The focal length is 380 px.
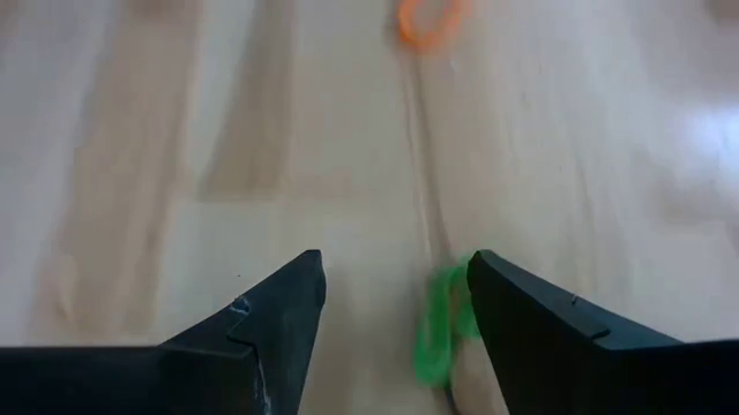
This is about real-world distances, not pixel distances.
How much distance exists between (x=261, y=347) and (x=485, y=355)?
0.285ft

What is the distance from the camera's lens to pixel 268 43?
0.168m

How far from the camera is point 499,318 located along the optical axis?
3.45 inches

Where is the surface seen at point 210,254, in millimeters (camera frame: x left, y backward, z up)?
(55, -132, -17)

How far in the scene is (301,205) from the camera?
0.139m

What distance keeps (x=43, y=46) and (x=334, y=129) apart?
0.451ft

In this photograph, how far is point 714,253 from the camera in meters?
0.134

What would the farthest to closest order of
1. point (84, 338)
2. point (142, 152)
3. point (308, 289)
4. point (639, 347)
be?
1. point (142, 152)
2. point (84, 338)
3. point (308, 289)
4. point (639, 347)

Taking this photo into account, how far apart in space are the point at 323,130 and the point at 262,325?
101 mm

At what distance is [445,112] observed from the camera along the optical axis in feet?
0.507

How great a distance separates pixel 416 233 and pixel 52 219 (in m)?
0.132

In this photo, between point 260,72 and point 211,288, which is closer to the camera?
point 211,288

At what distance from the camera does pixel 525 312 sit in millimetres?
77

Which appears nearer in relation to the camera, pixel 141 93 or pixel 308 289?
pixel 308 289

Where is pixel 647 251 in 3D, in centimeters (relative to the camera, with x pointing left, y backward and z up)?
(-10.0, -13.4, -1.6)

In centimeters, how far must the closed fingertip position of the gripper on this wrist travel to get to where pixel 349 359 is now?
3.6

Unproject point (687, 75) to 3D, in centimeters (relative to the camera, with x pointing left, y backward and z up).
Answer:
(-14.1, -16.4, 5.8)

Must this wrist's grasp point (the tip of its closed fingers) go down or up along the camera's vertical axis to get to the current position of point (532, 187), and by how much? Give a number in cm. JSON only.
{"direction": "up", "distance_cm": 2.6}

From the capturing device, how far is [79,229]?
13.4 centimetres

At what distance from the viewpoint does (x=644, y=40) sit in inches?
6.72

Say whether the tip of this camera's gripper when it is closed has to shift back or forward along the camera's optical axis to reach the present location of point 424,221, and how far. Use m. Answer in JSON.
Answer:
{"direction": "forward", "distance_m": 0.028}

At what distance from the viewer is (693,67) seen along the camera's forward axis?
0.542 ft

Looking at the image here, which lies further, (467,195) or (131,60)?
(131,60)

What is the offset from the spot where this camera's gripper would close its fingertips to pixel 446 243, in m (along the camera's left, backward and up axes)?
(-0.017, -0.025, 0.005)

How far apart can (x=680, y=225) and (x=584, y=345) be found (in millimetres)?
113

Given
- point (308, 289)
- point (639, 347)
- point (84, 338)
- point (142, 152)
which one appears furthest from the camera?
point (142, 152)

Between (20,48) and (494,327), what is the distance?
222 mm
